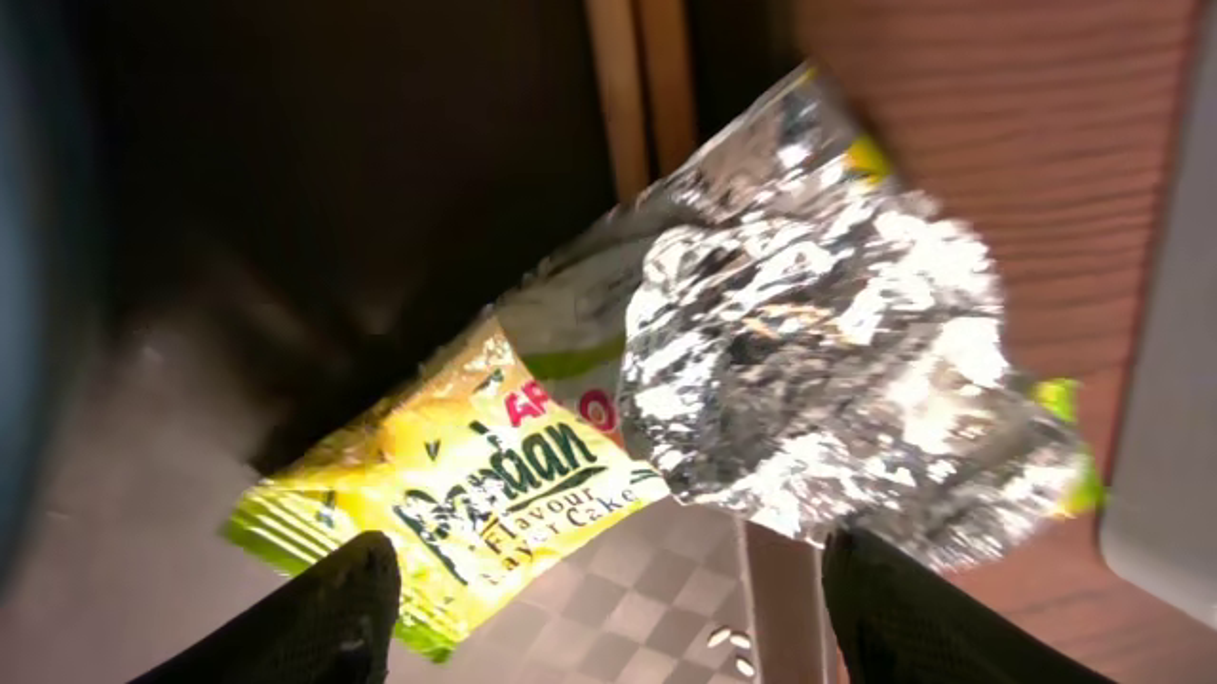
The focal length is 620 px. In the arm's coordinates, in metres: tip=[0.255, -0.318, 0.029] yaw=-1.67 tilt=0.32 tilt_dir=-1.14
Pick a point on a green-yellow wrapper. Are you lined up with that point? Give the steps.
Green-yellow wrapper: at (457, 483)
Going straight down, the gripper lands at: (582, 507)
Offset right in the picture ≈ -0.022 m
Offset up in the picture ≈ 0.006 m
Picture right, in the arm's axes = (cos(yaw), sin(yaw)) = (cos(-1.67), sin(-1.67)) = (-0.099, -0.995)
Picture up, in the arm's axes = (-sin(yaw), cos(yaw)) = (0.995, -0.099)
Move = offset right × picture right + offset up × picture up = -0.022 × (-0.099, -0.995) + 0.006 × (0.995, -0.099) = (0.008, 0.021) m
Goal = tip + move = (0.255, -0.318) + (0.008, 0.021) = (0.263, -0.297) m
Distance to move = √(0.008² + 0.021²) = 0.022 m
Lined up (within 0.02 m)? 0.022 ≥ 0.02, so no
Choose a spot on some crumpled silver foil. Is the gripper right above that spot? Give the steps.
Crumpled silver foil: at (818, 361)
Going straight down, the gripper lands at: (582, 507)
Offset right in the picture ≈ 0.040 m
Offset up in the picture ≈ 0.027 m
Picture right, in the arm's axes = (cos(yaw), sin(yaw)) = (cos(-1.67), sin(-1.67)) = (-0.099, -0.995)
Picture up, in the arm's axes = (-sin(yaw), cos(yaw)) = (0.995, -0.099)
Move = offset right × picture right + offset up × picture up = 0.040 × (-0.099, -0.995) + 0.027 × (0.995, -0.099) = (0.023, -0.042) m
Goal = tip + move = (0.255, -0.318) + (0.023, -0.042) = (0.278, -0.360) m
Distance to move = √(0.023² + (-0.042)²) = 0.048 m
Lined up (within 0.02 m)? 0.048 ≥ 0.02, so no
